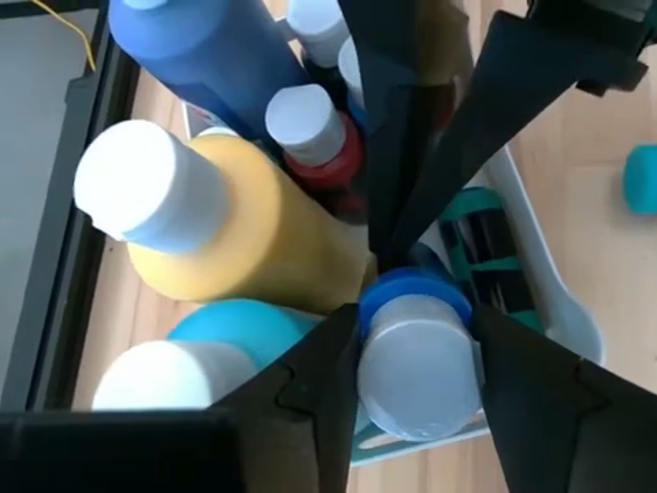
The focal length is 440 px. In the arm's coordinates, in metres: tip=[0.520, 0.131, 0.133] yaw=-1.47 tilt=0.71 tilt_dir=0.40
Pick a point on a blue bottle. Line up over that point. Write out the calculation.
Blue bottle: at (414, 359)
Where the gripper would land: (418, 327)
Gap right in the image ≈ 0.002 m
Gap up in the image ≈ -0.009 m
Image right, in the arm's axes = (cos(yaw), sin(yaw)) = (cos(-1.47), sin(-1.47)) = (0.101, -0.995)
Image up, in the arm's axes = (-sin(yaw), cos(yaw)) = (0.995, 0.101)
Move = gap right × image right + gap up × image up = 0.002 × (0.101, -0.995) + (-0.009) × (0.995, 0.101) = (-0.009, -0.003) m
Target = tip + move = (0.520, 0.131) + (-0.009, -0.003) = (0.511, 0.128) m
Distance to move = √((-0.009)² + (-0.003)²) = 0.009 m
Lined up already (within 0.02 m)? 0.009 < 0.02, so yes
